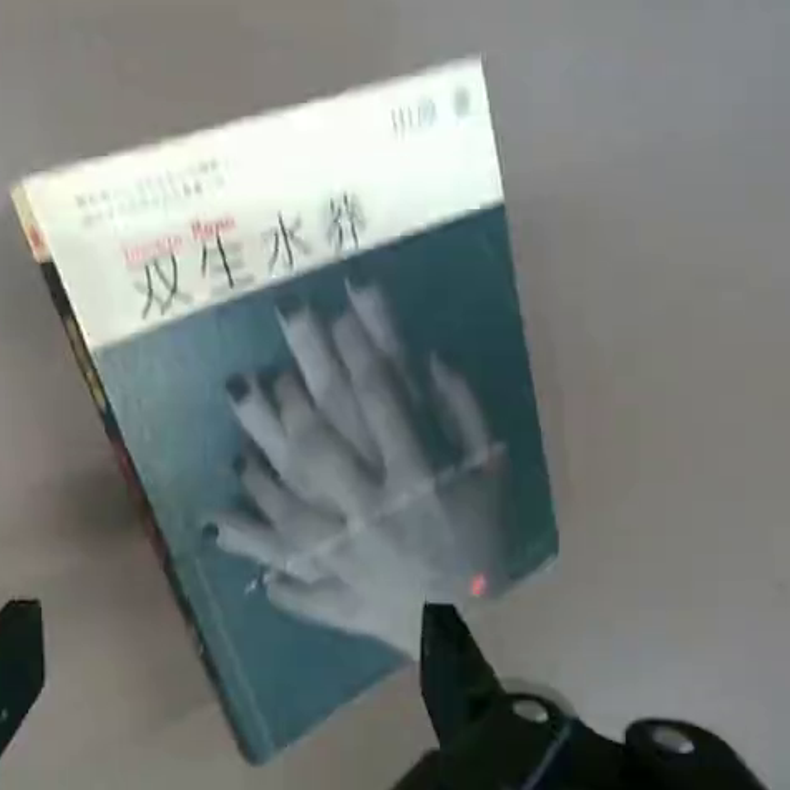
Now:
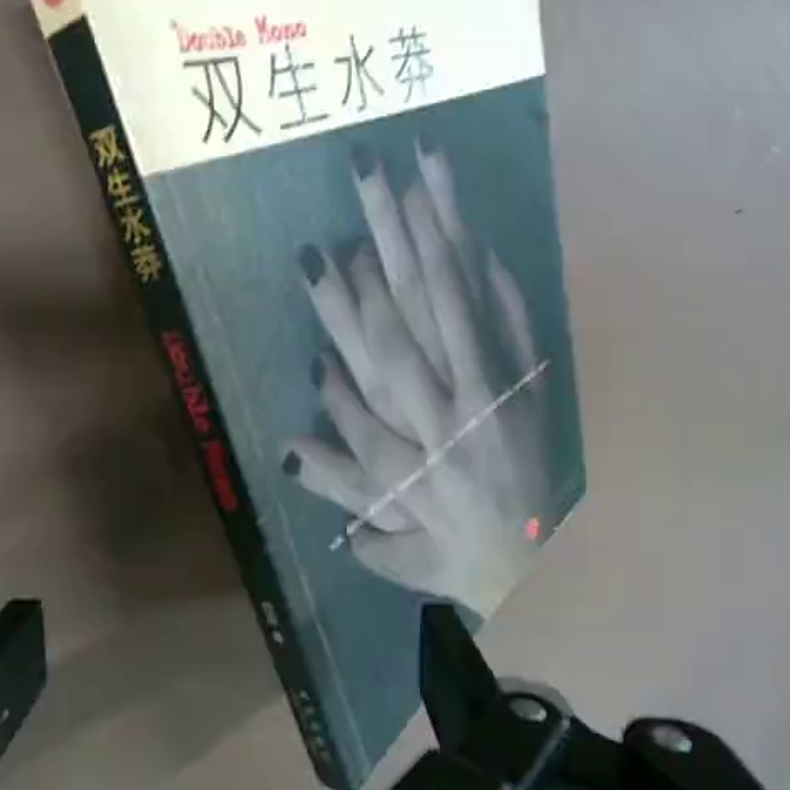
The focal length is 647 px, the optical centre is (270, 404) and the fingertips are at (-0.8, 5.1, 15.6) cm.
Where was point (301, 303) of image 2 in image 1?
[225, 415]
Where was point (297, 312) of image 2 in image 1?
[222, 422]
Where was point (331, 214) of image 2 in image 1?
[255, 349]
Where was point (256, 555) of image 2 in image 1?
[180, 593]
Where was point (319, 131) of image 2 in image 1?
[245, 292]
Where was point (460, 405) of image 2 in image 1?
[390, 485]
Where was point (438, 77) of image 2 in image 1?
[373, 228]
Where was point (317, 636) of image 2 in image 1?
[229, 655]
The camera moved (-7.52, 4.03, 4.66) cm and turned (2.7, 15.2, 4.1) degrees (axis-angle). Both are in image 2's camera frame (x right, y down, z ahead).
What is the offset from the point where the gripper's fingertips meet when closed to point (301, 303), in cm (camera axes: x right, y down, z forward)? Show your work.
Same point in image 1: (225, 415)
Lens distortion: small
Without the rotation = (225, 415) rotated by (-2.7, -15.2, -4.1) degrees = (47, 457)
Parallax in x = 47 - 301 = -254 px
Pixels from centre = 47 - 270 = -223 px
Depth = (focal length · move right - pixels from centre · move ahead) / parallax = (647 · (-7.52) - (-223) · 4.66) / (-254) = (-4865.44 - (-1039.18)) / (-254) = -3826.26 / (-254) = 15.1 cm
Right of the camera = (x - centre x) · depth / focal length = (301 - 270) · 15.1 / 647 = 0.7 cm
Down from the camera = (y - centre y) · depth / focal length = (303 - 404) · 15.1 / 647 = -2.4 cm
From the fingertips = (right, down, depth) - fingertips = (0.7, -2.4, 15.1) - (-0.8, 5.1, 15.6) = (1.5, -7.5, -0.5) cm
Between the fingers? no
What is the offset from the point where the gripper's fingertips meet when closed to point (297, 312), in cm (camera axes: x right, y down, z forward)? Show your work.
Same point in image 1: (222, 422)
Lens distortion: small
Without the rotation = (222, 422) rotated by (-2.7, -15.2, -4.1) degrees = (44, 465)
Parallax in x = 44 - 297 = -253 px
Pixels from centre = 44 - 270 = -226 px
Depth = (focal length · move right - pixels from centre · move ahead) / parallax = (647 · (-7.52) - (-226) · 4.66) / (-253) = (-4865.44 - (-1053.16)) / (-253) = -3812.28 / (-253) = 15.1 cm
Right of the camera = (x - centre x) · depth / focal length = (297 - 270) · 15.1 / 647 = 0.6 cm
Down from the camera = (y - centre y) · depth / focal length = (312 - 404) · 15.1 / 647 = -2.1 cm
From the fingertips = (right, down, depth) - fingertips = (0.6, -2.1, 15.1) - (-0.8, 5.1, 15.6) = (1.4, -7.2, -0.5) cm
Between the fingers? no
